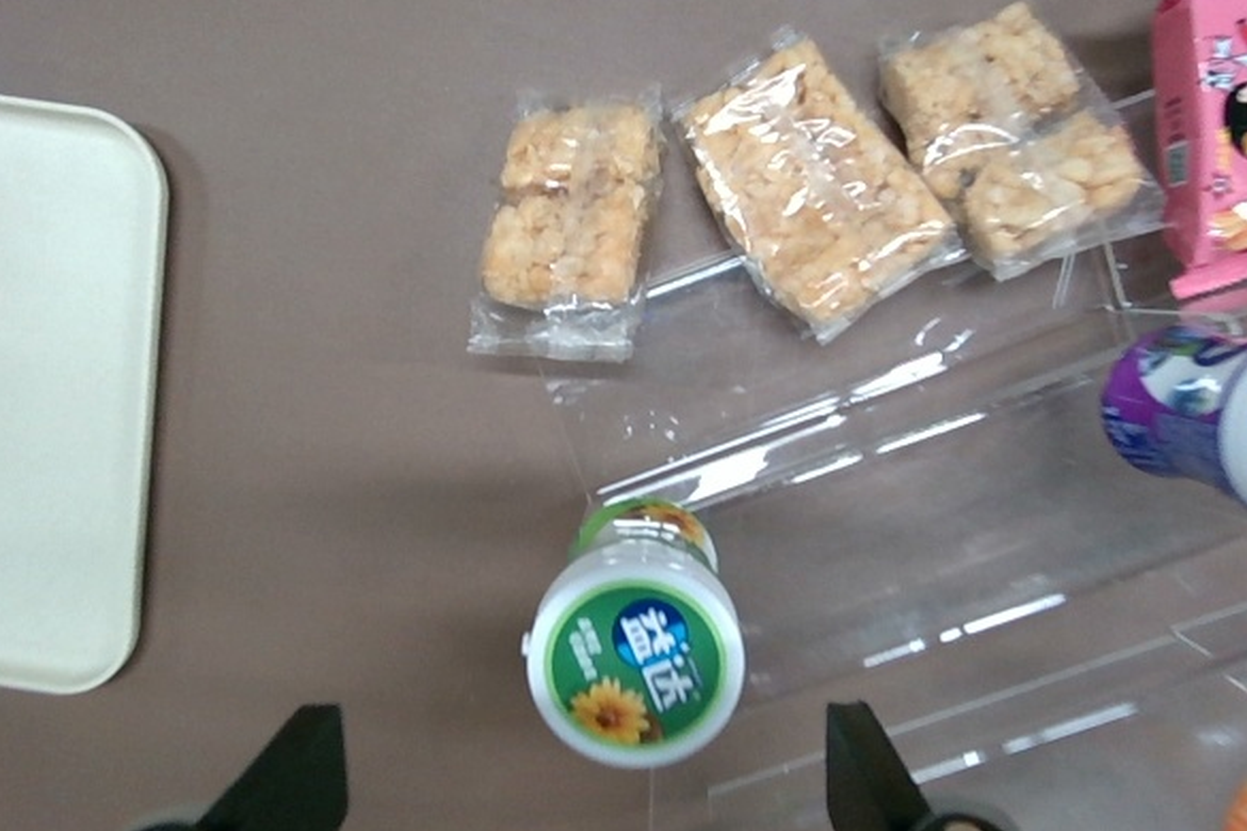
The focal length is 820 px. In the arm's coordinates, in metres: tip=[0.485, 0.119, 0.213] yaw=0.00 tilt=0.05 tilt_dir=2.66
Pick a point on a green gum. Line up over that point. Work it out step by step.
Green gum: at (636, 655)
Spot straight below the gripper: (615, 622)
Gap right in the picture ~ 0.005 m
Gap up in the picture ~ -0.009 m
Picture right, in the arm's axes = (cos(yaw), sin(yaw)) = (cos(0.00), sin(0.00)) = (1.000, 0.000)
Picture up, in the arm's axes = (-sin(yaw), cos(yaw)) = (0.000, 1.000)
Move = gap right * picture right + gap up * picture up = 0.005 * (1.000, 0.000) + (-0.009) * (0.000, 1.000) = (0.005, -0.009) m
New position = tip + move = (0.485, 0.119) + (0.005, -0.009) = (0.490, 0.110) m
Distance to move = sqrt(0.005**2 + (-0.009)**2) = 0.010 m
Lined up before moving (within 0.02 m)? 0.010 < 0.02, so yes
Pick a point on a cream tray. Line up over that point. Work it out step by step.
Cream tray: at (39, 386)
Spot straight below the gripper: (615, 622)
Gap right in the picture ~ -0.279 m
Gap up in the picture ~ 0.056 m
Picture right, in the arm's axes = (cos(yaw), sin(yaw)) = (cos(0.00), sin(0.00)) = (1.000, 0.000)
Picture up, in the arm's axes = (-sin(yaw), cos(yaw)) = (0.000, 1.000)
Move = gap right * picture right + gap up * picture up = -0.279 * (1.000, 0.000) + 0.056 * (0.000, 1.000) = (-0.279, 0.056) m
New position = tip + move = (0.485, 0.119) + (-0.279, 0.056) = (0.206, 0.175) m
Distance to move = sqrt((-0.279)**2 + 0.056**2) = 0.285 m
Lined up before moving (within 0.02 m)? 0.285 >= 0.02, so no
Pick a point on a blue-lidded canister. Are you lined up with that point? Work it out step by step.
Blue-lidded canister: at (1233, 425)
Spot straight below the gripper: (615, 622)
Gap right in the picture ~ 0.157 m
Gap up in the picture ~ 0.045 m
Picture right, in the arm's axes = (cos(yaw), sin(yaw)) = (cos(0.00), sin(0.00)) = (1.000, 0.000)
Picture up, in the arm's axes = (-sin(yaw), cos(yaw)) = (0.000, 1.000)
Move = gap right * picture right + gap up * picture up = 0.157 * (1.000, 0.000) + 0.045 * (0.000, 1.000) = (0.157, 0.045) m
New position = tip + move = (0.485, 0.119) + (0.157, 0.045) = (0.642, 0.164) m
Distance to move = sqrt(0.157**2 + 0.045**2) = 0.163 m
Lined up (within 0.02 m)? 0.163 >= 0.02, so no
